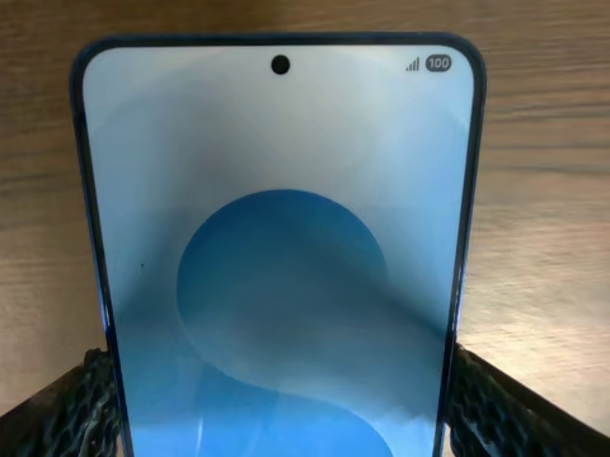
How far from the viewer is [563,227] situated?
151 mm

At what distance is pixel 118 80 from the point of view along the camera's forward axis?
0.073 m

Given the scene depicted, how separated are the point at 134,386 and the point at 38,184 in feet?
0.230

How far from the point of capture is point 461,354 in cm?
9.1

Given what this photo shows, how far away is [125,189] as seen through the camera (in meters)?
0.078

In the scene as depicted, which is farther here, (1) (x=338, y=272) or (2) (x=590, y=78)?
(2) (x=590, y=78)

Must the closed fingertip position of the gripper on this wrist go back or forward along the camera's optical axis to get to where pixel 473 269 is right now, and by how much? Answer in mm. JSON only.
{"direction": "forward", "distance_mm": 56}

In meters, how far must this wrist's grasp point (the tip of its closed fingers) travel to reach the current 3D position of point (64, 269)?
0.081

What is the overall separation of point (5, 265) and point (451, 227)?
5.11 inches

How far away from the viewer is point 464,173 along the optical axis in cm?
8.4

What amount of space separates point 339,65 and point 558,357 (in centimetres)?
15.8

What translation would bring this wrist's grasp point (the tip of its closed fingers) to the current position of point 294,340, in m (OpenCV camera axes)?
(0.003, -0.010, -0.007)

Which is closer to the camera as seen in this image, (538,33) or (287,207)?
(287,207)

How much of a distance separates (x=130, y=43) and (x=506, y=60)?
111 mm

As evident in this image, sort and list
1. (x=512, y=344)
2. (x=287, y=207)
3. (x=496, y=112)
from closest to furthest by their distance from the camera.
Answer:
1. (x=287, y=207)
2. (x=496, y=112)
3. (x=512, y=344)

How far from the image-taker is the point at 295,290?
3.38 inches

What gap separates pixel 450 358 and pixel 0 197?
5.15 inches

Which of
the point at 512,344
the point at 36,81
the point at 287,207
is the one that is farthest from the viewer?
the point at 512,344

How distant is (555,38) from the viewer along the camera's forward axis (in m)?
0.130

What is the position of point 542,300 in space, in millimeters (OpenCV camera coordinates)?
(90, 27, 160)

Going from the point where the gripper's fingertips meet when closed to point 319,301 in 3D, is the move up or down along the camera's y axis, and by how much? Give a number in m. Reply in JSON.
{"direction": "up", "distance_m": 0.019}

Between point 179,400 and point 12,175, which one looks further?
point 12,175

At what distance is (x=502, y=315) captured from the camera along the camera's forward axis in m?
0.159

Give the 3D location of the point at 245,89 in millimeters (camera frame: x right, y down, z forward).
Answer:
(-11, -26, 75)

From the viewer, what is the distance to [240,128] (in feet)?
0.253

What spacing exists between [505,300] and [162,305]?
0.128 metres

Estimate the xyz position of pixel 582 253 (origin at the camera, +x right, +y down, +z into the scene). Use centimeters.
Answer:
(10.3, 0.9, 15.6)
